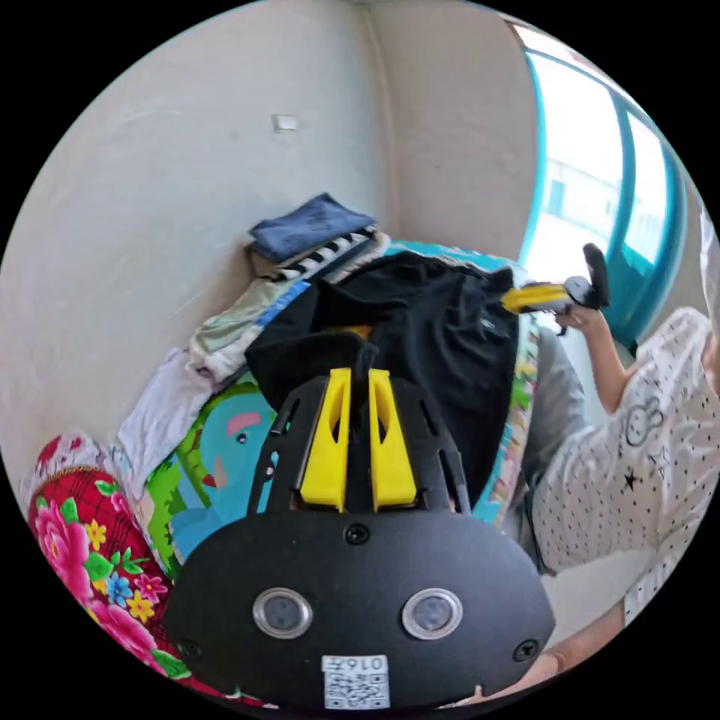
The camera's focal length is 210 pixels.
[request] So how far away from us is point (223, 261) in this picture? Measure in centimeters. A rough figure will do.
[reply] 57 cm from the camera.
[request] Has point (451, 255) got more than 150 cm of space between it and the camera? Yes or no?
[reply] No.
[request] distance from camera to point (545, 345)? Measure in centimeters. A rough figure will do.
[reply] It's roughly 41 cm from the lens.
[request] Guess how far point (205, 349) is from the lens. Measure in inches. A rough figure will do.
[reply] Looks like 17 in.
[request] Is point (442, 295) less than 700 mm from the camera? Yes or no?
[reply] Yes.
